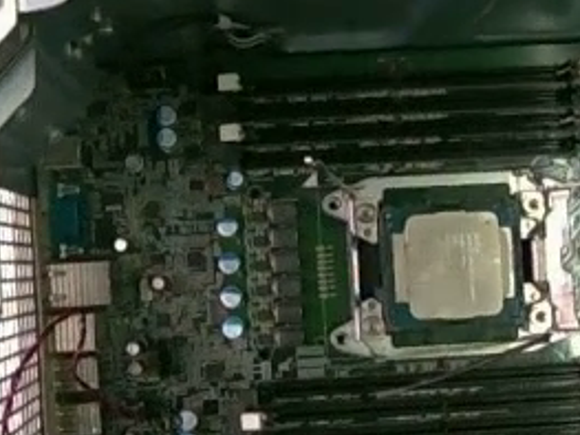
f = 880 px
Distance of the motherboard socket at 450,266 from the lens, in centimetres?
Around 35.9cm.
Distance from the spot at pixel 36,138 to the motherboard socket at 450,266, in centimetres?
~17.4cm
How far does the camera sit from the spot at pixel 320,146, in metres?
Maybe 0.366m.
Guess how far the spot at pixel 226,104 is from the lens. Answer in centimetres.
35.5cm.
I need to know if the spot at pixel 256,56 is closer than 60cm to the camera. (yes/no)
yes
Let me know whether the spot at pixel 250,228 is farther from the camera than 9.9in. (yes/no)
yes
